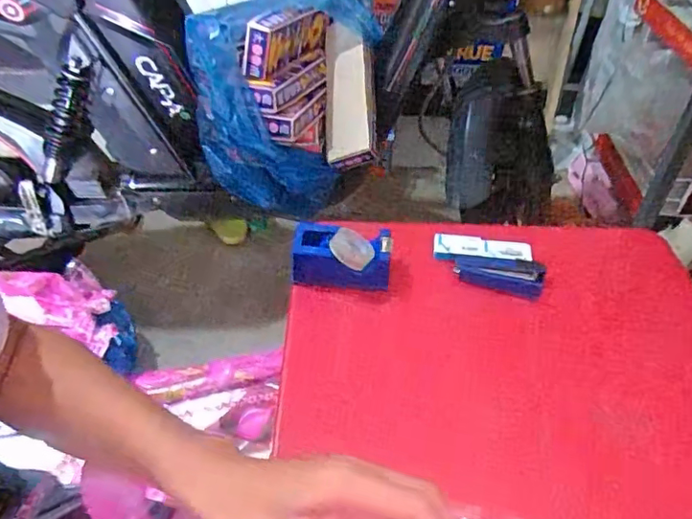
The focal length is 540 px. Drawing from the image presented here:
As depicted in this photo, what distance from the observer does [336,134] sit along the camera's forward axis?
3.402 feet

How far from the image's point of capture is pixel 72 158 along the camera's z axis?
1.01 meters

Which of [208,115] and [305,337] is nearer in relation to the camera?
[305,337]

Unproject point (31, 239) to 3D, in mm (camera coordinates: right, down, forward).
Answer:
(-598, -37, 1035)

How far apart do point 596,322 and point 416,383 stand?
0.19 metres

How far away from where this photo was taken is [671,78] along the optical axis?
1.18 m

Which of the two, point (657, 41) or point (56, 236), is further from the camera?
point (657, 41)

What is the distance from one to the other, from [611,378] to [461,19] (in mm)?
755

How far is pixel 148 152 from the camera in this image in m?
1.00

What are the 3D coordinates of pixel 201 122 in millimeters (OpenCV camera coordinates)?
(-253, -242, 958)

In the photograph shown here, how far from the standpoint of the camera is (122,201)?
1059mm

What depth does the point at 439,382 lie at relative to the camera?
22.11 inches

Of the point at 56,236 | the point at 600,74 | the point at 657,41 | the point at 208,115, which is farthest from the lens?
the point at 600,74

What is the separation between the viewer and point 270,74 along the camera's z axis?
88.9 cm

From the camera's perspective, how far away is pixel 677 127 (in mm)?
1181

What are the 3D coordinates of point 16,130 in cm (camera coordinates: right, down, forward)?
(-60.8, -23.8, 100.7)

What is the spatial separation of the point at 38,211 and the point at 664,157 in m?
1.33

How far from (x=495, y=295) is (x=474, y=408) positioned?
11.8 cm

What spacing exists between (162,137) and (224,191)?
0.14 metres

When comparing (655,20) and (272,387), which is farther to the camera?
(655,20)

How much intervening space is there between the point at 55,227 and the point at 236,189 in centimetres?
35.7

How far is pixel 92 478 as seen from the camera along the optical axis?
42.1 centimetres

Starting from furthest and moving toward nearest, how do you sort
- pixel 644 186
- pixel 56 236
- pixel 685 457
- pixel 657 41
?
pixel 644 186 → pixel 657 41 → pixel 56 236 → pixel 685 457
